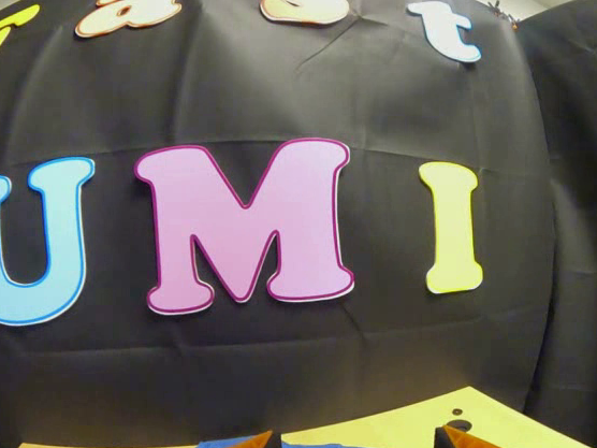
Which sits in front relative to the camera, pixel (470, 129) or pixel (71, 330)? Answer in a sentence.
When pixel (470, 129) and pixel (71, 330) are compared by distance to the camera, the closer is pixel (71, 330).
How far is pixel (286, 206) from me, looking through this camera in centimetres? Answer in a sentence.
From the viewpoint of this photo, pixel (286, 206) is 61.6 cm away.
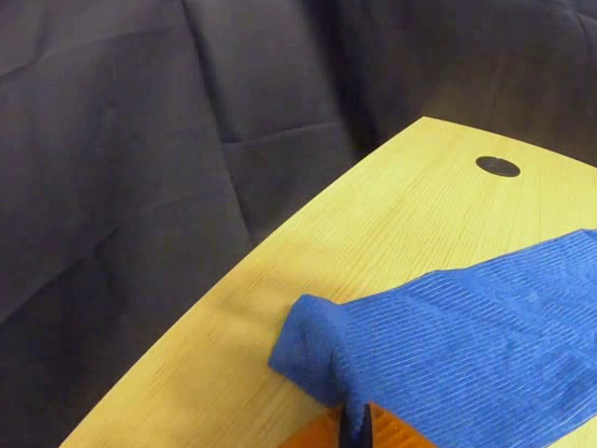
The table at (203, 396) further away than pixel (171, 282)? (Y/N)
N.
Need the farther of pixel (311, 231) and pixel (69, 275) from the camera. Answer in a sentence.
Depth comparison of pixel (311, 231) and pixel (69, 275): the farther is pixel (69, 275).
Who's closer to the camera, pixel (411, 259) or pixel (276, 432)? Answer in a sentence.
Out of pixel (411, 259) and pixel (276, 432), closest to the camera is pixel (276, 432).
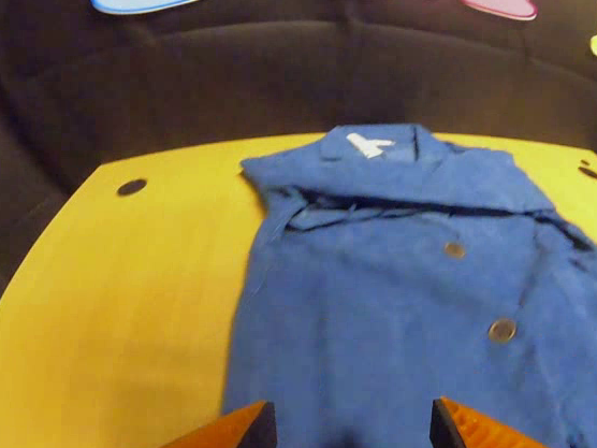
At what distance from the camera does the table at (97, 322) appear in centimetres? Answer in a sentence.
The image puts the table at (97, 322) at a depth of 28.7 cm.
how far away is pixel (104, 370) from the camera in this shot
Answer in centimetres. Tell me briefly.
Measured from the camera, pixel (104, 370) is 23.9 cm away.
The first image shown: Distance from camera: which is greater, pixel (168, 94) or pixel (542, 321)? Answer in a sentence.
Out of pixel (168, 94) and pixel (542, 321), the one further from the camera is pixel (542, 321).
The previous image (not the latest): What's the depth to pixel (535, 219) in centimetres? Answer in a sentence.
Relative to the camera, pixel (535, 219) sits at a depth of 26.5 cm.
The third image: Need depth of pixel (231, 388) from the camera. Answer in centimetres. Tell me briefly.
In camera coordinates, pixel (231, 388) has a depth of 21.4 cm.
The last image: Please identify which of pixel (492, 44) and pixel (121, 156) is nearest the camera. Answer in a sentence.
Between pixel (492, 44) and pixel (121, 156), the one more in the foreground is pixel (492, 44).
